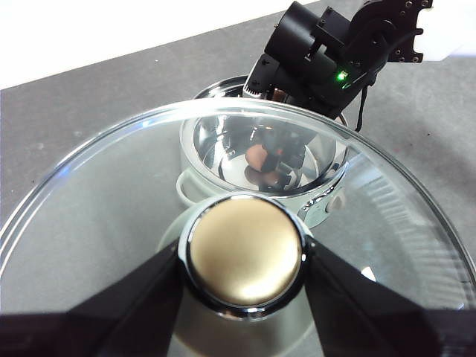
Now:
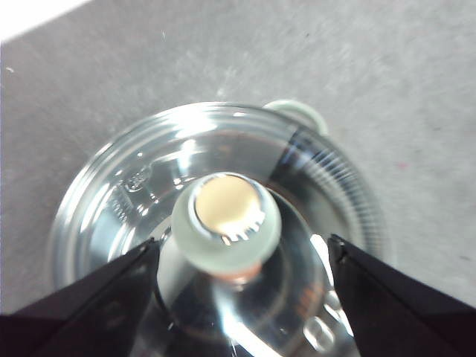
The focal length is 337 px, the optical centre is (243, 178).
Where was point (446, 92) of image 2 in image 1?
[444, 114]
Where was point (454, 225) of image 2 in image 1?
[430, 190]
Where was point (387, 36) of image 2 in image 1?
[406, 75]
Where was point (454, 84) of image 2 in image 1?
[452, 110]
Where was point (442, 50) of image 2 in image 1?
[448, 89]
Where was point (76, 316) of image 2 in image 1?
on the gripper
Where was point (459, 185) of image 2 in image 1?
[439, 168]
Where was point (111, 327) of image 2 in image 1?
on the gripper
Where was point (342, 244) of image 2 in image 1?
on the gripper
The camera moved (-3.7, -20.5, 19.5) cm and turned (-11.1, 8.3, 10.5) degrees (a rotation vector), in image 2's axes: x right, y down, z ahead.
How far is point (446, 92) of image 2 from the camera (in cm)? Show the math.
In image 1: (444, 114)
Lens distortion: small
Corrected for the turn = (444, 114) rotated by (11.1, -8.3, -10.5) degrees = (373, 18)
Disparity in y = 18 − 92 = -74 px
Pixels from centre = 18 − 178 = -160 px
Depth = (focal length × move down − pixels from centre × move ahead) / disparity = (337 × (-20.5) − (-160) × 19.5) / (-74) = (-6908.5 − (-3120)) / (-74) = -3788.5 / (-74) = 51.2 cm
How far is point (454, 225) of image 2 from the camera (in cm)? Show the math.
In image 1: (430, 190)
Lens distortion: small
Corrected for the turn = (430, 190) rotated by (11.1, -8.3, -10.5) degrees = (367, 97)
Disparity in y = 97 − 225 = -128 px
Pixels from centre = 97 − 178 = -81 px
Depth = (focal length × move down − pixels from centre × move ahead) / disparity = (337 × (-20.5) − (-81) × 19.5) / (-128) = (-6908.5 − (-1579.5)) / (-128) = -5329 / (-128) = 41.6 cm
